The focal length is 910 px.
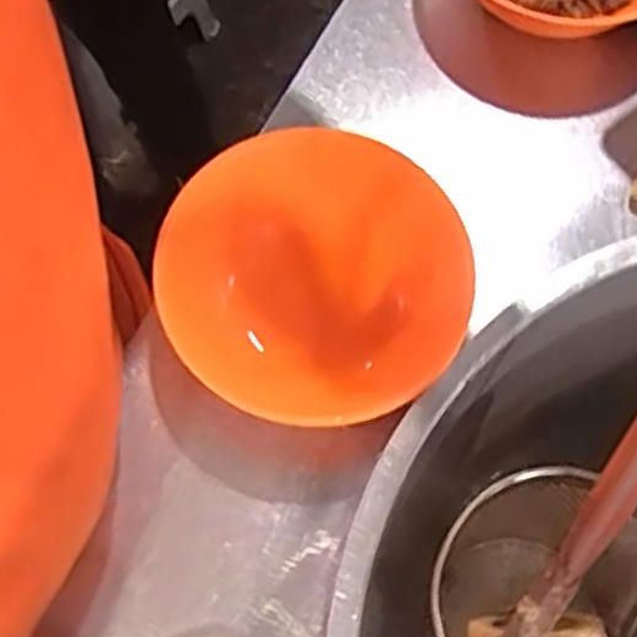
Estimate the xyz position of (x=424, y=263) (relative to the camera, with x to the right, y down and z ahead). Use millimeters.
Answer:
(56, -28, 478)

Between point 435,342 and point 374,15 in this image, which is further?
point 374,15

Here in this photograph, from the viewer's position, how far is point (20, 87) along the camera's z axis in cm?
32.1

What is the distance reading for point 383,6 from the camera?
0.581 m

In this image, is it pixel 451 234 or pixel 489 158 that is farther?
pixel 489 158

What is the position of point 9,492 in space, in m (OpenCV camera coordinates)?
(-0.113, 0.064, 0.329)

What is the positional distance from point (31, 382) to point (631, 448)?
22.4cm

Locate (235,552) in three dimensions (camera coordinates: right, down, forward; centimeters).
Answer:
(-4.3, 12.0, 45.8)

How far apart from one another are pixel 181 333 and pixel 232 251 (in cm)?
6.6

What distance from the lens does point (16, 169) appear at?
317 mm

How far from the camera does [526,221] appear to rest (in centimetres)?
54.6

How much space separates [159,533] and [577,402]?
12.13 inches

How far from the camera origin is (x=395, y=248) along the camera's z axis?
0.481 m

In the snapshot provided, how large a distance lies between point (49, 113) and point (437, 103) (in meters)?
0.280

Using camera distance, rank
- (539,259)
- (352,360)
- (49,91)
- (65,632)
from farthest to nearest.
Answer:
1. (539,259)
2. (352,360)
3. (65,632)
4. (49,91)

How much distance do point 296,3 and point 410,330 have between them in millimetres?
1634

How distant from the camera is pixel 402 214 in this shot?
47.7 centimetres

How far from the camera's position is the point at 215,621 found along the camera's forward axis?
444mm

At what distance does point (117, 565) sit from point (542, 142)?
344 millimetres

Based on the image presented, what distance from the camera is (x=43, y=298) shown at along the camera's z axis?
0.333m

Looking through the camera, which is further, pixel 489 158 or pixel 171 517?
pixel 489 158

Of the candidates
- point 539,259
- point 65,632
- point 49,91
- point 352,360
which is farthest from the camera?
point 539,259

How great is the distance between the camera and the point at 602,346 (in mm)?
595
